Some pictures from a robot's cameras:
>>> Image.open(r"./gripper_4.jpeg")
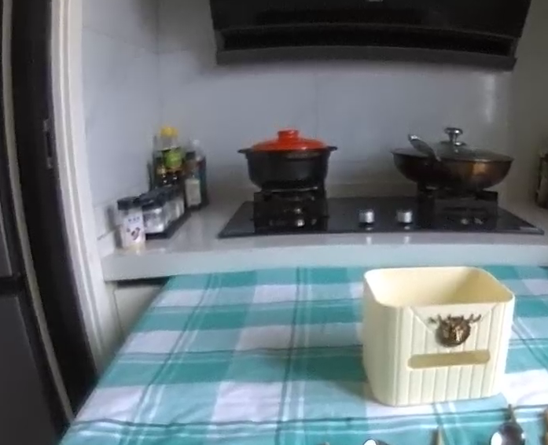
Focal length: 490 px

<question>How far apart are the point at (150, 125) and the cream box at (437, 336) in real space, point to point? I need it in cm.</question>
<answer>114.2 cm.</answer>
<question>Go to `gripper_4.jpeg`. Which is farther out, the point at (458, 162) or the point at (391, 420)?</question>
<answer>The point at (458, 162).</answer>
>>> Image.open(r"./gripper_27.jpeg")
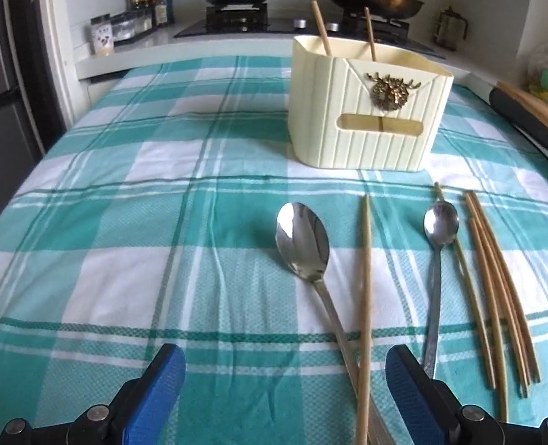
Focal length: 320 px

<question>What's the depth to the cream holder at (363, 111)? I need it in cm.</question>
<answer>29.1 cm.</answer>
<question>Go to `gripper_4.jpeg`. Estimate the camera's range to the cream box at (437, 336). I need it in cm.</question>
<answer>48.5 cm.</answer>
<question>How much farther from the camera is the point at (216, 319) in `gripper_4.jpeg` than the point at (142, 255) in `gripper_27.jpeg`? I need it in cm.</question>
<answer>55.0 cm.</answer>
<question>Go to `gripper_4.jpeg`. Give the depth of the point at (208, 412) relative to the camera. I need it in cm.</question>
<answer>52.6 cm.</answer>
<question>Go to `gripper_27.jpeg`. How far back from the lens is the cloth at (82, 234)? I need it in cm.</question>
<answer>25.8 cm.</answer>
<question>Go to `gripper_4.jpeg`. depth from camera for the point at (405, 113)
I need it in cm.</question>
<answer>146.4 cm.</answer>
